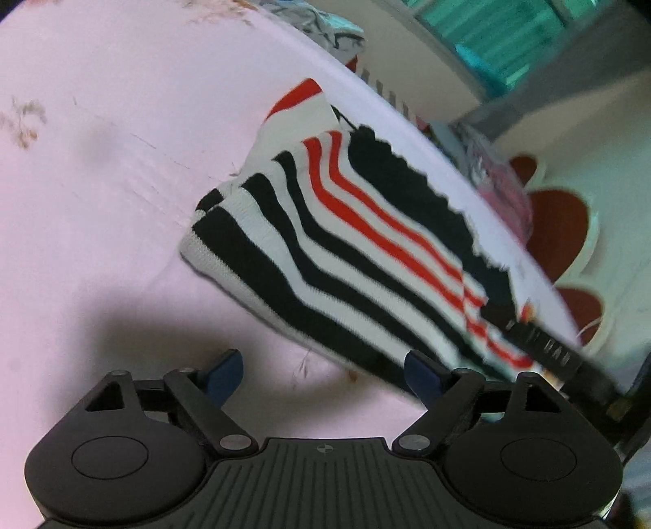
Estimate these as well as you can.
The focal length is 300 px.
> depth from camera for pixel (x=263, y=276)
The depth is 156 mm.
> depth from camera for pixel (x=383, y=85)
The depth is 1491 mm.
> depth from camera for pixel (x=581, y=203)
The depth is 1126 mm.
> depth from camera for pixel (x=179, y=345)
The depth is 128 mm.
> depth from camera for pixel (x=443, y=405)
The depth is 76 mm.
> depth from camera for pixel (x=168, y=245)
The depth is 143 mm.
